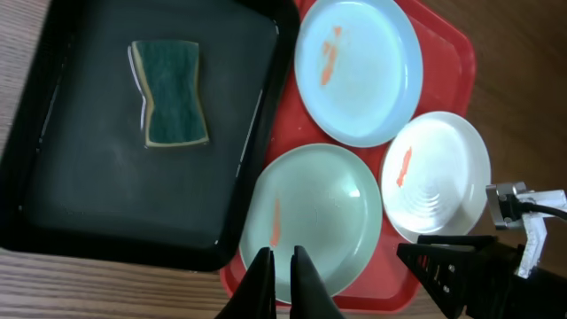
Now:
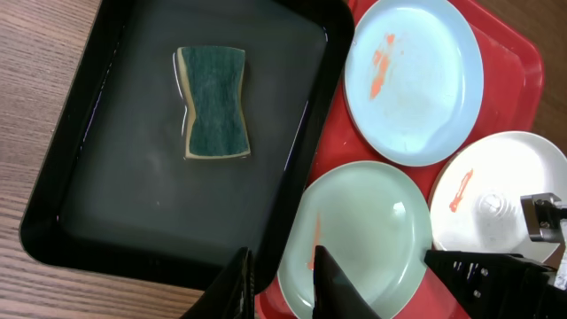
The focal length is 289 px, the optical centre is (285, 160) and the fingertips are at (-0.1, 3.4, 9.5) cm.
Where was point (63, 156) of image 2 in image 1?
[22, 148]
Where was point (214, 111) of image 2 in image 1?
[171, 102]
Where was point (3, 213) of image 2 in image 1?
out of view
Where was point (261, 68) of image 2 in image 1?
[217, 59]
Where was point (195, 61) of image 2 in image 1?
[150, 55]
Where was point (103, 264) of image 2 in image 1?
[70, 250]
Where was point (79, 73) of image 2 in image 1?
[33, 67]
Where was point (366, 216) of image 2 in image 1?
[322, 195]
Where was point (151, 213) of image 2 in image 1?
[116, 200]
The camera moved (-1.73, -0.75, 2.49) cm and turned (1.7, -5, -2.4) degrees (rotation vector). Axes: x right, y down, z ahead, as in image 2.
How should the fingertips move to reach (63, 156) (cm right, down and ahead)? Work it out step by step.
Same point in image 1: (22, 148)
Lens distortion: small
With the camera's turn undone = (22, 148) rotated by (-1.7, 5, 2.4) degrees = (66, 147)
Parallax in y = 147 - 156 = -9 px, too small to triangulate
Estimated depth ≈ 21.2 cm
Right of the camera ≈ -16.5 cm
Down from the camera ≈ -0.3 cm
Offset = (right, down, depth) - fingertips = (-16.5, -0.3, 21.2) - (-0.1, 3.4, 9.5) = (-16.4, -3.7, 11.7) cm
Would the fingertips close on that exact spot? no
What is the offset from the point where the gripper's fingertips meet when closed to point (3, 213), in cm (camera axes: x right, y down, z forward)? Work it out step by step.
Same point in image 1: out of view, so can't triangulate
Estimated depth ≈ 21.6 cm
Right of the camera ≈ -21.3 cm
Down from the camera ≈ 4.1 cm
Offset = (right, down, depth) - fingertips = (-21.3, 4.1, 21.6) - (-0.1, 3.4, 9.5) = (-21.2, 0.7, 12.1) cm
Would the fingertips close on that exact spot? no
